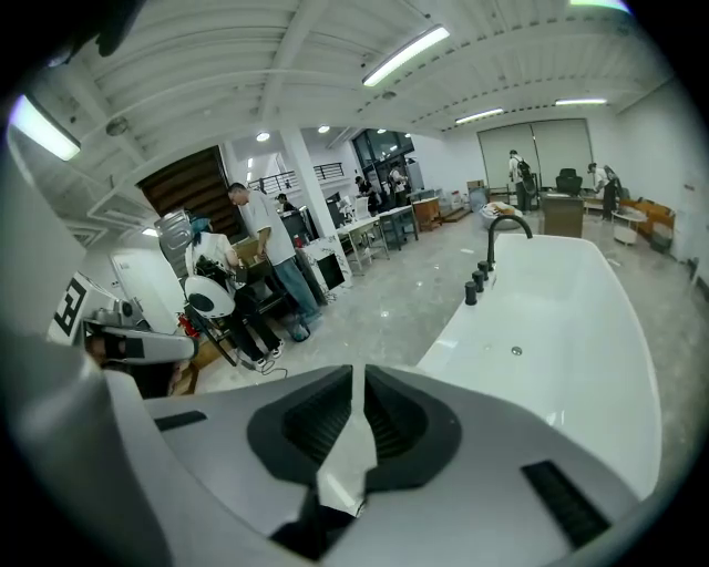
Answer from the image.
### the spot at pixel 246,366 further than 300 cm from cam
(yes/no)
No.

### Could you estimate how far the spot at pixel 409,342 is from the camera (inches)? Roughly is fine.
~48 in.

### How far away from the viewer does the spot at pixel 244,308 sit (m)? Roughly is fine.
~1.40 m.

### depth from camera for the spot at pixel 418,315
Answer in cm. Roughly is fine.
~147 cm.

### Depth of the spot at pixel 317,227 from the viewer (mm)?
~2510 mm.

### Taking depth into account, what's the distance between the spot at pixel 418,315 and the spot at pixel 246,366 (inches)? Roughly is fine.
~71 in.

